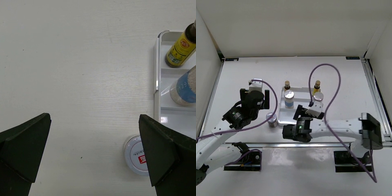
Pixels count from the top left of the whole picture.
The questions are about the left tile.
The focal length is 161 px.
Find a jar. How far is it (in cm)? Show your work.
Pixel: (137, 157)
Edges: (130, 139), (138, 174)
Apparent size = sqrt((138 - 130)^2 + (174 - 139)^2) = 36 px
True size: about 5.4 cm
Depth = focal length * true size / apparent size = 161 * 5.4 / 36 = 24.2 cm
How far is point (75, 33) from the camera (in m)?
0.42
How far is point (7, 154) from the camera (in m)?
0.08
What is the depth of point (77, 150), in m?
0.35
